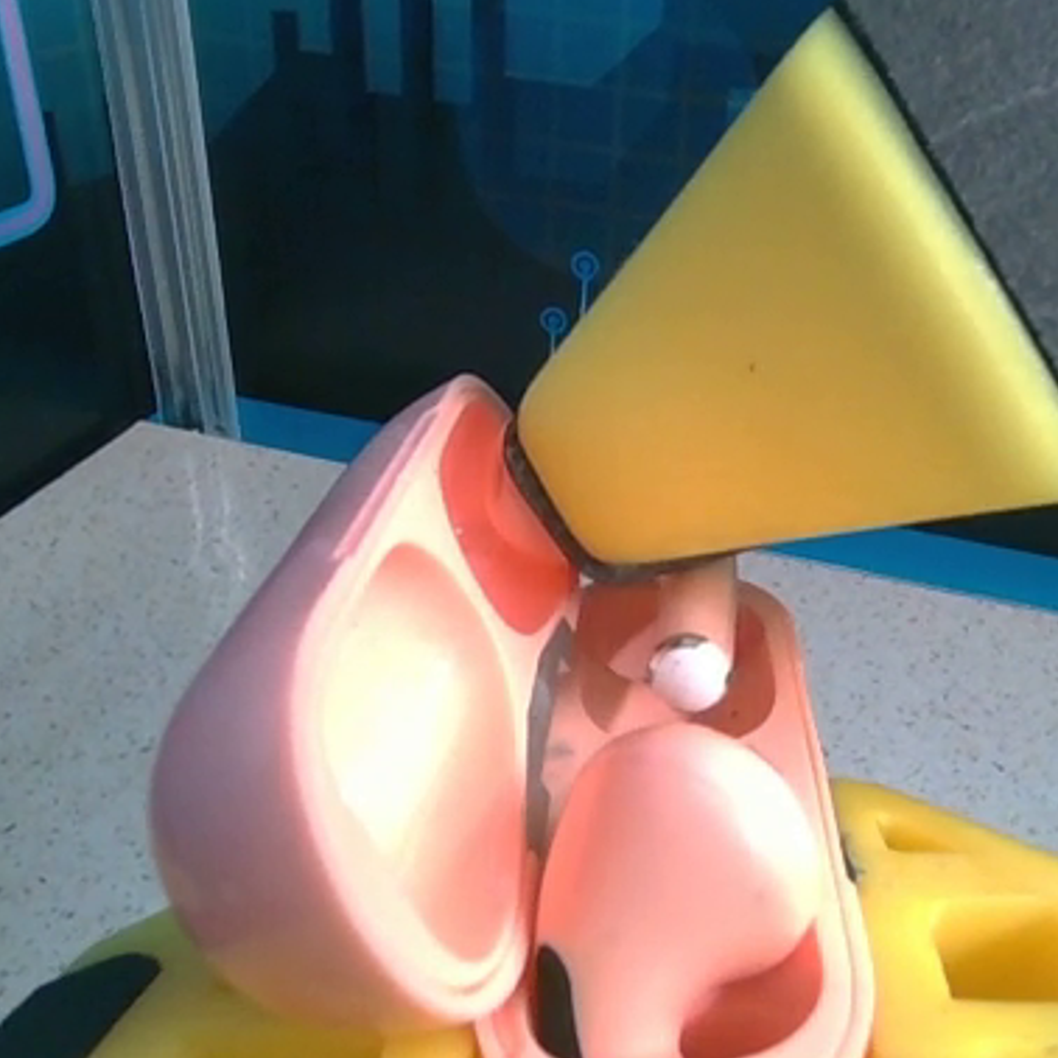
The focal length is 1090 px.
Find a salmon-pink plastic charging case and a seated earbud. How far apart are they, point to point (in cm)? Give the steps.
Salmon-pink plastic charging case: pixel (345, 824), depth ≈ 4.7 cm
Seated earbud: pixel (681, 866), depth ≈ 5.5 cm
Difference in the image plane ≈ 1.6 cm
Depth difference = 5.5 − 4.7 = 0.8 cm
Distance = √(difference in the image plane² + depth difference²) = √(1.6² + 0.8²) = 1.8 cm
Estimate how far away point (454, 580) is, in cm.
7.4
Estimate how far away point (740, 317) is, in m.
0.073
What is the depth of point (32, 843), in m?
0.422
